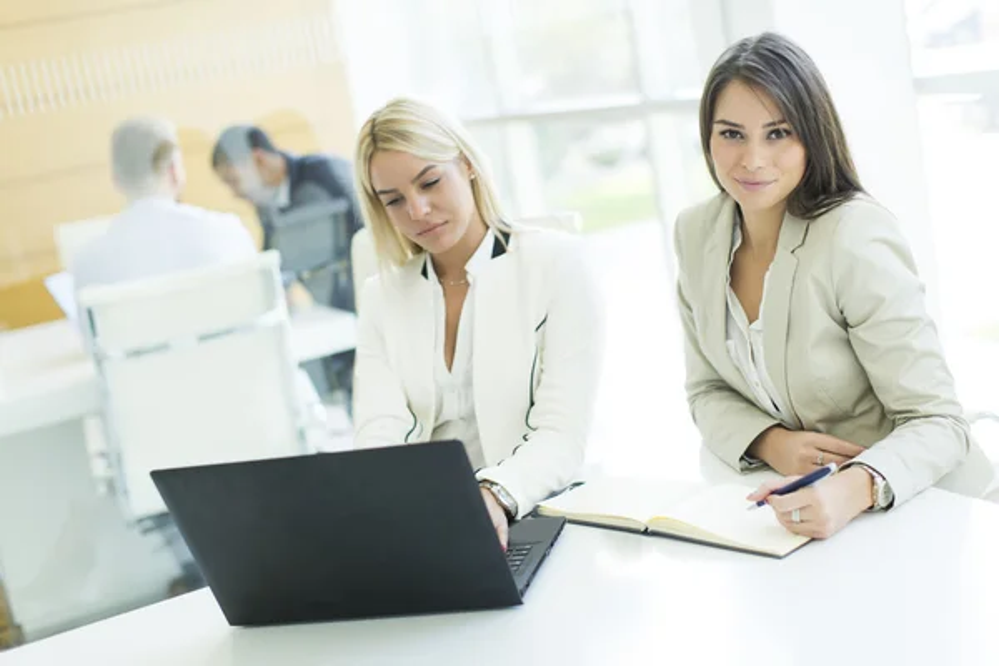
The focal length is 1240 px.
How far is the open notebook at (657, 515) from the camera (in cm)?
160.2
